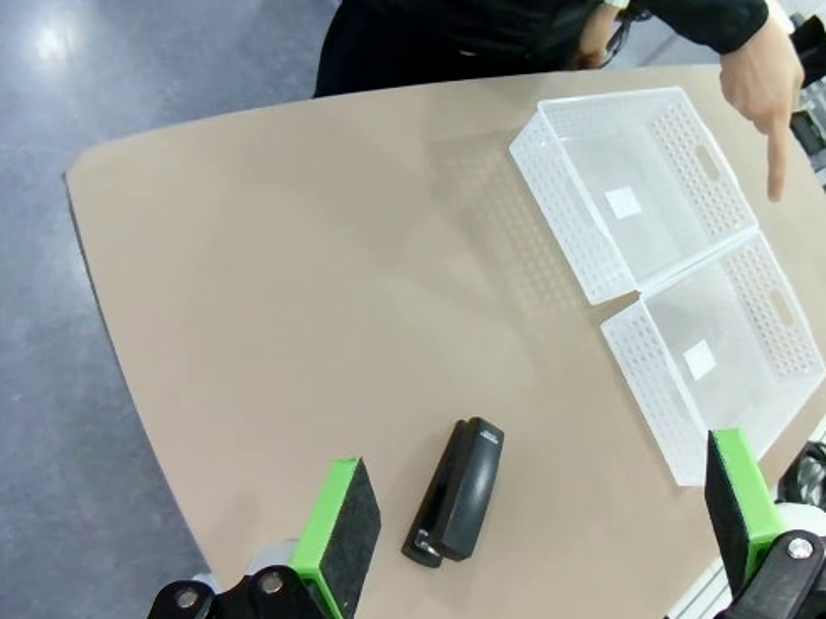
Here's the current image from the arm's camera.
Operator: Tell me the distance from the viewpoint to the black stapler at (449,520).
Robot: 407 millimeters
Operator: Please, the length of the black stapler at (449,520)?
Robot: 120 millimeters
